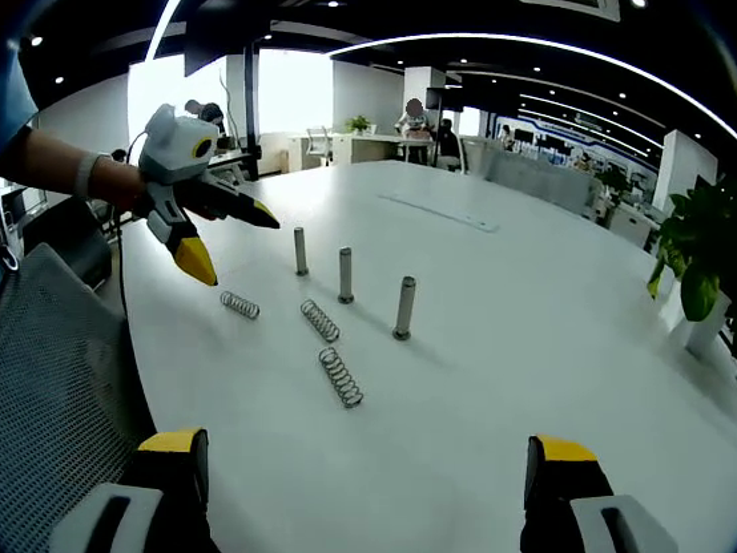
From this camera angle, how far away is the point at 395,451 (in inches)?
6.17

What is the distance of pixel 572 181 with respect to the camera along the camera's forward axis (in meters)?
0.812

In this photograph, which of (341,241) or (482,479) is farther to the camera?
(341,241)

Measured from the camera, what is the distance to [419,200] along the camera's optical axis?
668 mm

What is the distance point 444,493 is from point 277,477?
104mm

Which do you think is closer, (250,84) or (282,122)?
(250,84)

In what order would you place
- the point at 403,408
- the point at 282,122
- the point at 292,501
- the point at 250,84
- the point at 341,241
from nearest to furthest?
the point at 292,501 < the point at 403,408 < the point at 341,241 < the point at 250,84 < the point at 282,122

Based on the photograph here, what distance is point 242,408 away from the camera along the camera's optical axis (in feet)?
0.574

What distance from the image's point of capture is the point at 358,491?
13.1cm

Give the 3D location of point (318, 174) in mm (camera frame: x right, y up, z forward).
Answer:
(-167, 350, 911)

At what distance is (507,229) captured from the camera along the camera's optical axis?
53.9 cm

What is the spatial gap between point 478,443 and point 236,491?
16.4 centimetres

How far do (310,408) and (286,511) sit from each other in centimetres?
7.8

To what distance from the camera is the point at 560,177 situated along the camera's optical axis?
2.761 ft

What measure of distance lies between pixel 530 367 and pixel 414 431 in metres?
0.131

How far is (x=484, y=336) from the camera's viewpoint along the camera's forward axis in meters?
0.256

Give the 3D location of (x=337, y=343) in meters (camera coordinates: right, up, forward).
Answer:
(-0.027, -0.059, 0.242)

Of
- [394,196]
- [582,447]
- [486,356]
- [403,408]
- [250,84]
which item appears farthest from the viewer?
[250,84]

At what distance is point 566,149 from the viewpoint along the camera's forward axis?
13.843ft

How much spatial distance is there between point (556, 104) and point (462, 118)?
2.142m

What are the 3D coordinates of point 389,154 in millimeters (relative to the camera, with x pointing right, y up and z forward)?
(304, 1763, 3809)

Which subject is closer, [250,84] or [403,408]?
[403,408]
